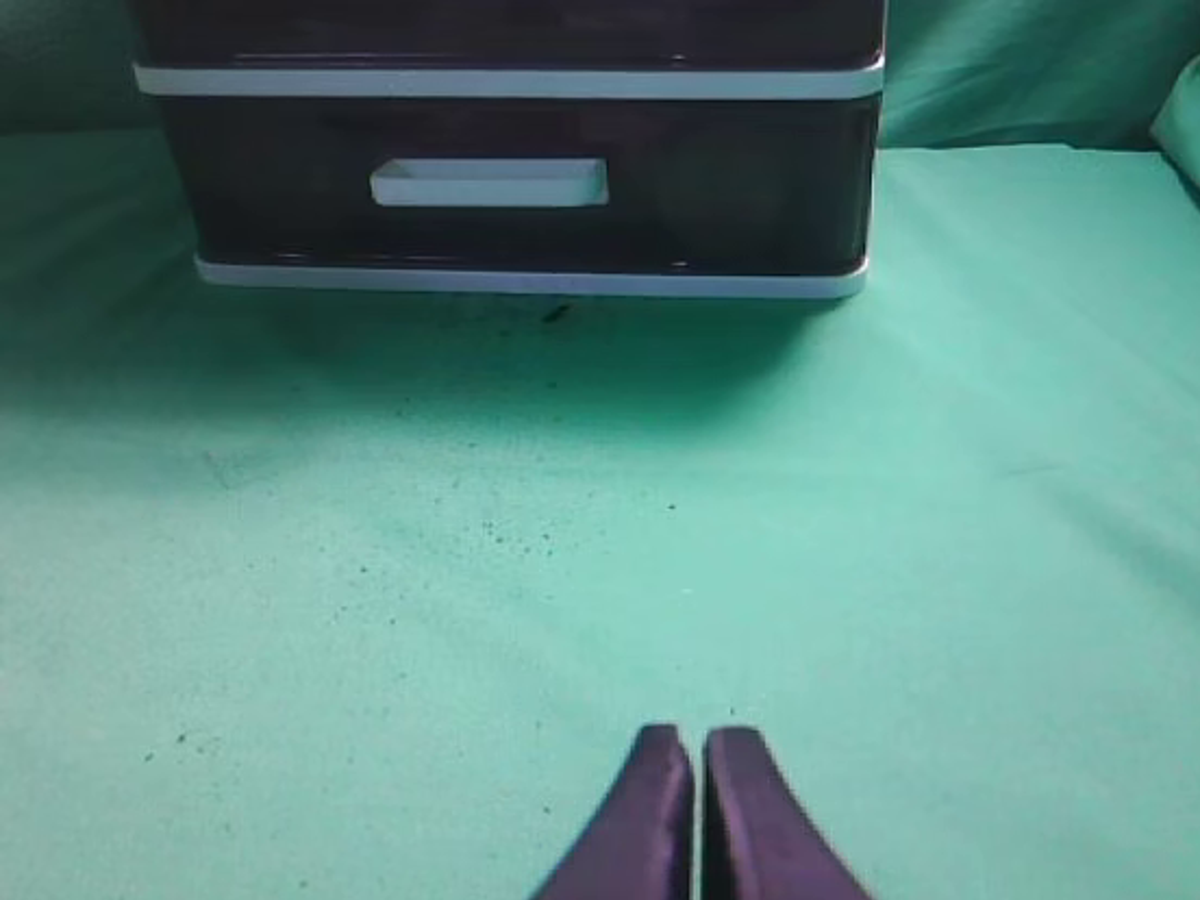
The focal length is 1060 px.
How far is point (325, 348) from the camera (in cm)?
46.2
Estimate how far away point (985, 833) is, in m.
0.25
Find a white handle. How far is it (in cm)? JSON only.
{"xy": [403, 183], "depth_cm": 45.1}
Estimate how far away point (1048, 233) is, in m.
0.53
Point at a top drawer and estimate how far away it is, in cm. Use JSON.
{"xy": [283, 33], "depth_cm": 45.0}
